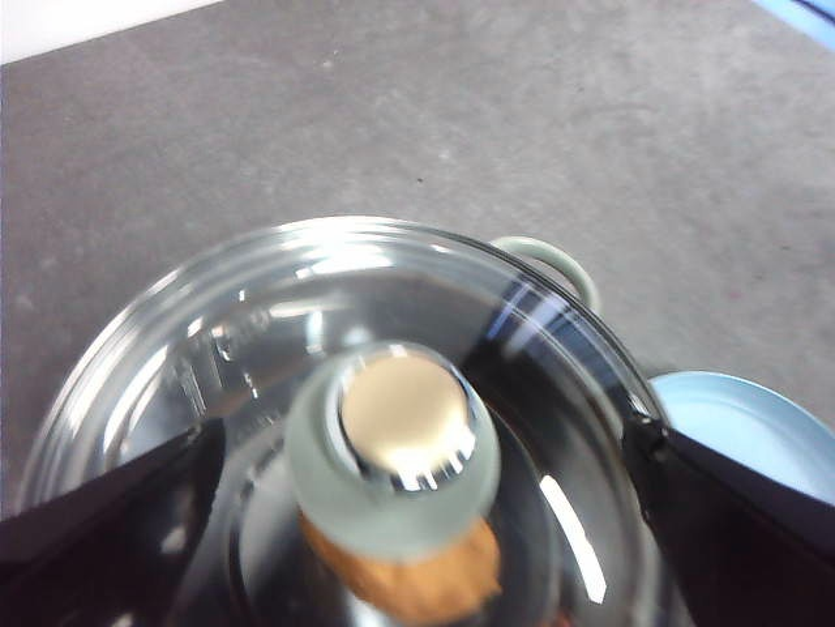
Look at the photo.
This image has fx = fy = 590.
Input: Tell me the gap between the fingertips and the lid at column 424, row 405.
(a) 5.0 cm
(b) 1.9 cm
(c) 3.1 cm
Output: a
